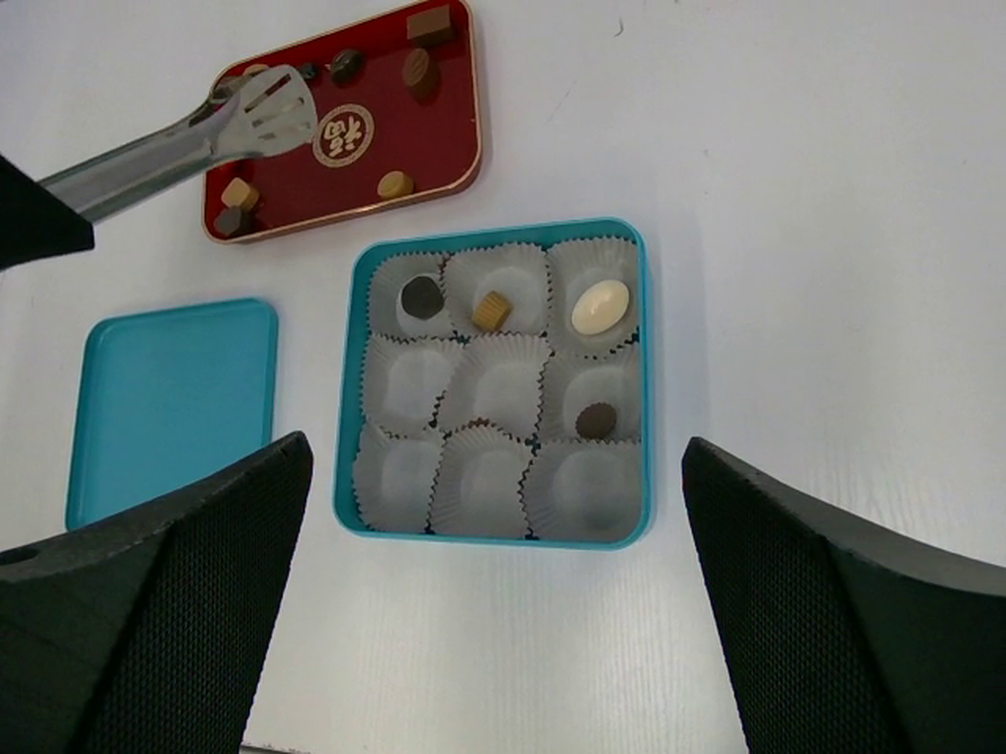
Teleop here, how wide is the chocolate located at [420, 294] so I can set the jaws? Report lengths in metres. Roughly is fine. Approximately 0.03 m.
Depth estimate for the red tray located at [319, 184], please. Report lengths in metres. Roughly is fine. I'd say 0.48 m.
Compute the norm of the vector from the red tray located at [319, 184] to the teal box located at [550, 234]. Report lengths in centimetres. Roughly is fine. Close to 22 cm.
